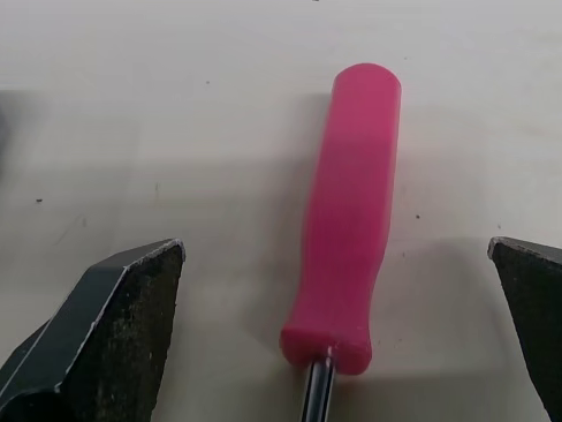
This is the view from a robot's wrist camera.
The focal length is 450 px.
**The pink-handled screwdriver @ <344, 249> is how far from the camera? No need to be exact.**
roughly 4 in

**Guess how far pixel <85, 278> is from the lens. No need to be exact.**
roughly 3 in

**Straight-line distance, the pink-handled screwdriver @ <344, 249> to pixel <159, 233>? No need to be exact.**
roughly 2 in

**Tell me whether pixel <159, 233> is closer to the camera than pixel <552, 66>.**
yes

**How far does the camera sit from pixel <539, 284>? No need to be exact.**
roughly 3 in

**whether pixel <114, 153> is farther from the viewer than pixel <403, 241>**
yes

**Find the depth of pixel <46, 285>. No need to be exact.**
roughly 4 in

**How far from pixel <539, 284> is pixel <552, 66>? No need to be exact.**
roughly 4 in

